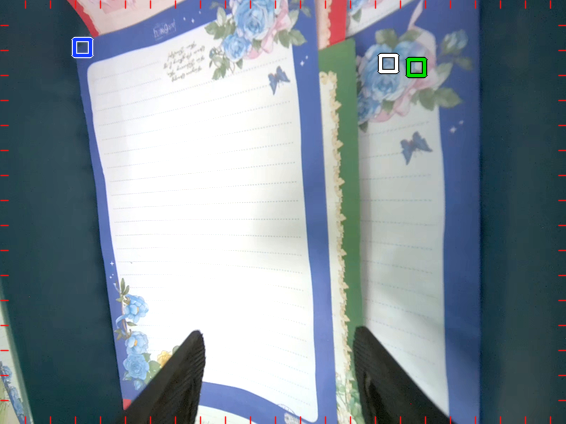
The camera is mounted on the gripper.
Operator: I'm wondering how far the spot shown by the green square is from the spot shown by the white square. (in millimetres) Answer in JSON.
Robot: {"result_mm": 11}
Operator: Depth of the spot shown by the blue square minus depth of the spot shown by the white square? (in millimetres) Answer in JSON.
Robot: {"result_mm": 57}
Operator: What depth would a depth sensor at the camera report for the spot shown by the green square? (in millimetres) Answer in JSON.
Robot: {"result_mm": 93}
